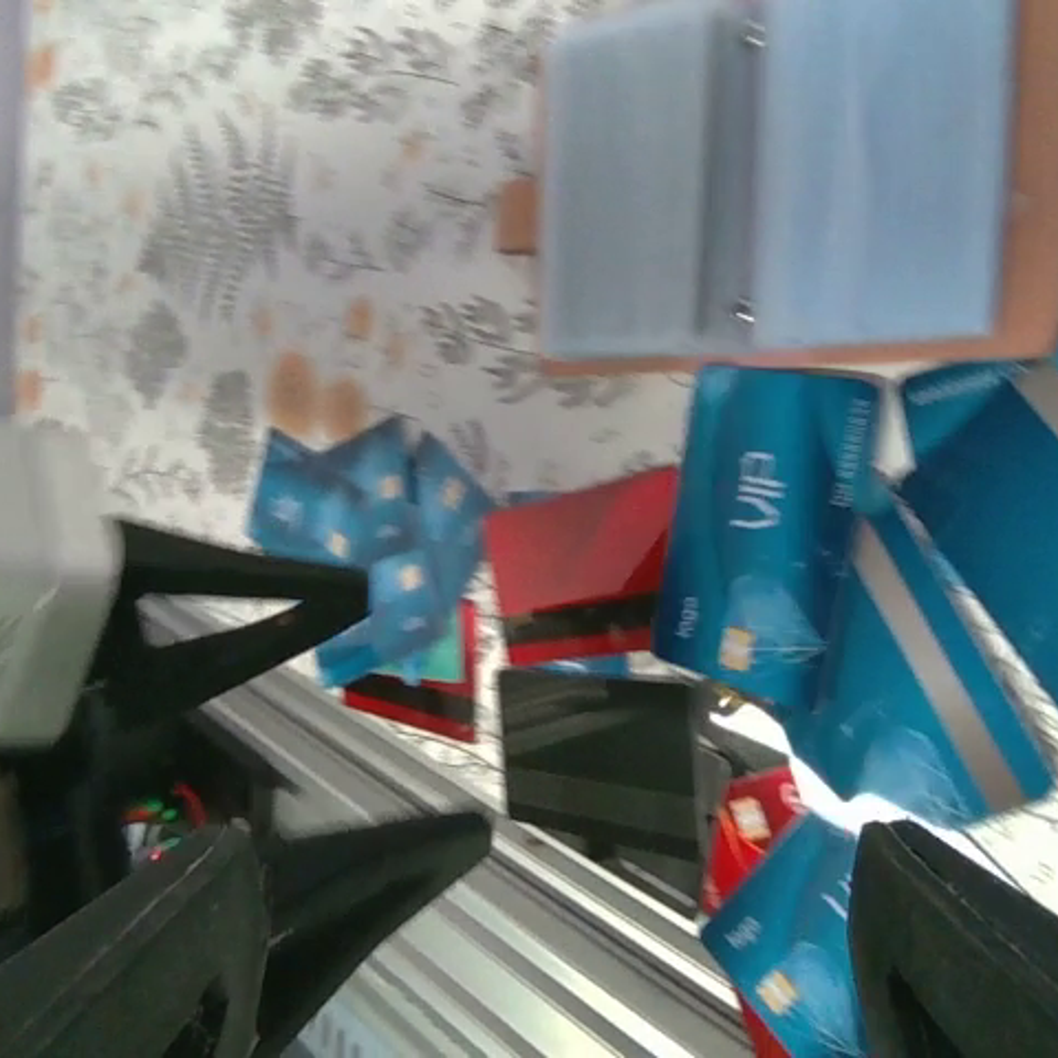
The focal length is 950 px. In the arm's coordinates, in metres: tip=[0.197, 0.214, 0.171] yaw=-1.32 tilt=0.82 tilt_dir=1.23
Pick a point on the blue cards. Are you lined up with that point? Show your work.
Blue cards: at (933, 618)
Going straight down, the gripper lands at: (1054, 672)
Offset right in the picture ≈ -0.027 m
Offset up in the picture ≈ 0.011 m
Picture right, in the arm's axes = (cos(yaw), sin(yaw)) = (cos(-1.32), sin(-1.32)) = (0.248, -0.969)
Picture up, in the arm's axes = (-sin(yaw), cos(yaw)) = (0.969, 0.248)
Move = offset right × picture right + offset up × picture up = -0.027 × (0.248, -0.969) + 0.011 × (0.969, 0.248) = (0.004, 0.029) m
Target = tip + move = (0.197, 0.214) + (0.004, 0.029) = (0.201, 0.243) m
Length of the move = √(0.004² + 0.029²) = 0.029 m
Lined up (within 0.02 m)? 0.029 ≥ 0.02, so no
